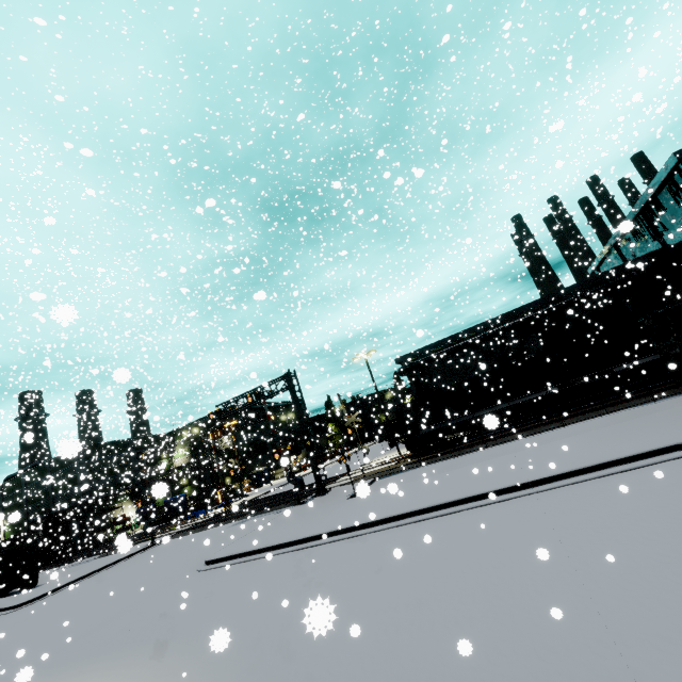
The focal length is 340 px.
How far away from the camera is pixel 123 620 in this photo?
11648mm

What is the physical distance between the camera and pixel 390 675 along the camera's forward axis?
16.0 feet

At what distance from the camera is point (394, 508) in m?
12.9

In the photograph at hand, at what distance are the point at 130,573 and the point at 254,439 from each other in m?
44.4

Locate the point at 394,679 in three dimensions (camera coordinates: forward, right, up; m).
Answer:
(4.77, 0.75, -4.74)

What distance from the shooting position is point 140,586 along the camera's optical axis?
52.1 feet

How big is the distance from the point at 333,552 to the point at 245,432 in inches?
2182

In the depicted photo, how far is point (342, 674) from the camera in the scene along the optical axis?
523cm

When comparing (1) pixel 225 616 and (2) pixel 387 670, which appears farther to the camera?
(1) pixel 225 616

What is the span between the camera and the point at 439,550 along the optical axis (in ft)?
27.9

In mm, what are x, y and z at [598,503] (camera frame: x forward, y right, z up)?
(8078, 6096, -3850)

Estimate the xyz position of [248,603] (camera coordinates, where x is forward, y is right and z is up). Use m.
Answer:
(9.31, -2.52, -7.17)

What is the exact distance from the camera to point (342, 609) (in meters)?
7.25

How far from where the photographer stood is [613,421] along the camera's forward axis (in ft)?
52.9

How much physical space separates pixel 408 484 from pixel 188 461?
5957 centimetres

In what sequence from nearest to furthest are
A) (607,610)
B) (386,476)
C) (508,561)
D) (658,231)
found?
(607,610) < (508,561) < (386,476) < (658,231)

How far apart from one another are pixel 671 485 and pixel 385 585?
6.87 metres

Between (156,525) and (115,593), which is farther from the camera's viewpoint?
(156,525)

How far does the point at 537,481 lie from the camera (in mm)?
10539

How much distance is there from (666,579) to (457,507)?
6.57 m

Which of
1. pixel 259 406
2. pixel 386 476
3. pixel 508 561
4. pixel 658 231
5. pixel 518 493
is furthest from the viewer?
pixel 259 406

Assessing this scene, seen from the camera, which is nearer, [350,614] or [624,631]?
[624,631]

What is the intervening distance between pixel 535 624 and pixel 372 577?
14.2ft
